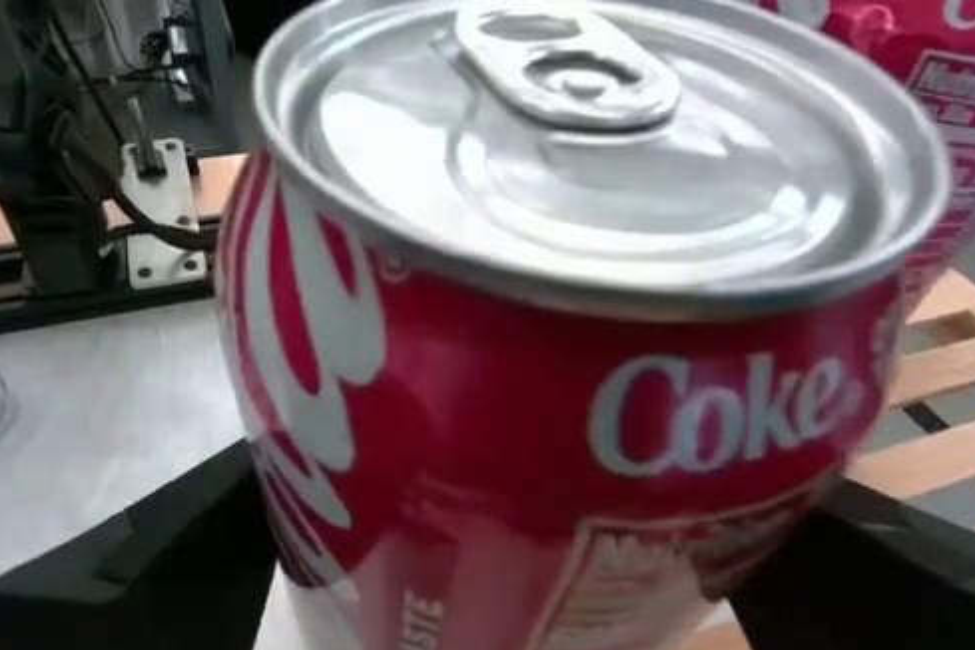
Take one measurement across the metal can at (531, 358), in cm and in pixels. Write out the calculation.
Actual span ≈ 6.9 cm
Opposite edges: (228, 358), (892, 358)
Span in the image = 892 − 228 = 664 px
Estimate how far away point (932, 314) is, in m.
0.229
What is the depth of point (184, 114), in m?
1.771
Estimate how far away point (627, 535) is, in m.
0.061
